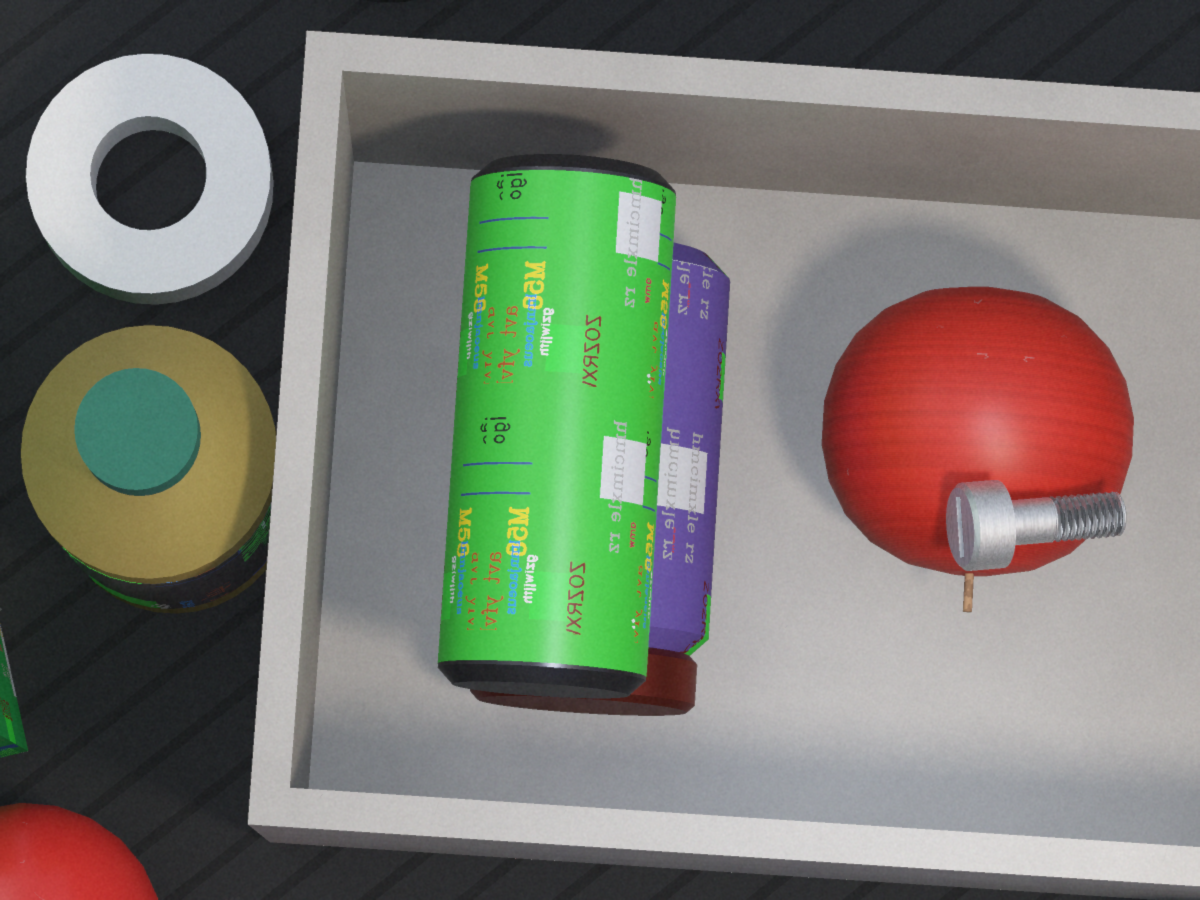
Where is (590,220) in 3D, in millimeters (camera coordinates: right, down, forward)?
(-2, -58, 1067)

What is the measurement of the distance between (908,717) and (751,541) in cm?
6.5

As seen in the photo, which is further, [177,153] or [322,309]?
[177,153]

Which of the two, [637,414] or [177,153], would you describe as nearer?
[637,414]

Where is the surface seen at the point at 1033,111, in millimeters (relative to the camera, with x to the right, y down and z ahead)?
(110, -86, 1074)

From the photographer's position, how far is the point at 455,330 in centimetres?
118.0

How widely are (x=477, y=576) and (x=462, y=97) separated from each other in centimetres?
12.6

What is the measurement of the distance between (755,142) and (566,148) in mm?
56

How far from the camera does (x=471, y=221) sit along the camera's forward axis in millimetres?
1085

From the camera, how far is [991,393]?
1099 millimetres

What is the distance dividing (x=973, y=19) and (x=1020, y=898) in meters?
0.247

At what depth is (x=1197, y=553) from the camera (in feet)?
3.868

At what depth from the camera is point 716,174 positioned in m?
1.171

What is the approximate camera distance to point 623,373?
106.6 cm

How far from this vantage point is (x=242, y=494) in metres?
1.069

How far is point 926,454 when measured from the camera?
110.2cm
